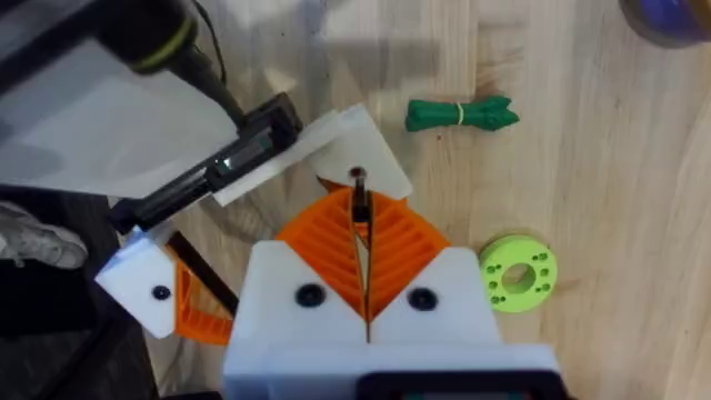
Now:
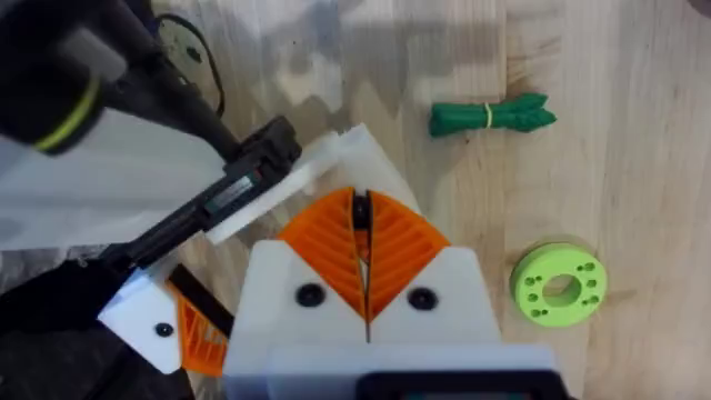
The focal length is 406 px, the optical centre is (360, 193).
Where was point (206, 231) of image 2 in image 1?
[214, 192]
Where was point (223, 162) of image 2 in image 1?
[235, 127]
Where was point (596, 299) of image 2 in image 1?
[547, 287]
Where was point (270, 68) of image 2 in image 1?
[258, 57]
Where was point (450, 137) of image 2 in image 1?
[424, 132]
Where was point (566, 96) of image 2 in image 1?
[527, 100]
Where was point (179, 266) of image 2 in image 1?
[177, 232]
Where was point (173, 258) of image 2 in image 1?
[173, 223]
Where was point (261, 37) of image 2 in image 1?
[251, 27]
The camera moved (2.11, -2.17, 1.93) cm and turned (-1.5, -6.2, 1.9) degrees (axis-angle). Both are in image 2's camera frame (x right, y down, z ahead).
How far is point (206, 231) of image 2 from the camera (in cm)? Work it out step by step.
In image 1: (214, 192)
Lens distortion: small
Without the rotation = (214, 192) rotated by (1.5, 6.2, -1.9) degrees = (262, 186)
Shift in x = 262 - 206 = 56 px
Pixels from centre = 262 - 360 = -98 px
Depth = (focal length * move right - pixels from centre * move ahead) / shift = (406 * 2.11 - (-98) * 1.93) / 56 = (856.66 - (-189.14)) / 56 = 1045.8 / 56 = 18.7 cm
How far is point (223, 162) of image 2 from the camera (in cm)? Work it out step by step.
In image 1: (235, 127)
Lens distortion: small
Without the rotation = (235, 127) rotated by (1.5, 6.2, -1.9) degrees = (279, 121)
Shift in x = 279 - 223 = 56 px
Pixels from centre = 279 - 360 = -81 px
Depth = (focal length * move right - pixels from centre * move ahead) / shift = (406 * 2.11 - (-81) * 1.93) / 56 = (856.66 - (-156.33)) / 56 = 1012.99 / 56 = 18.1 cm
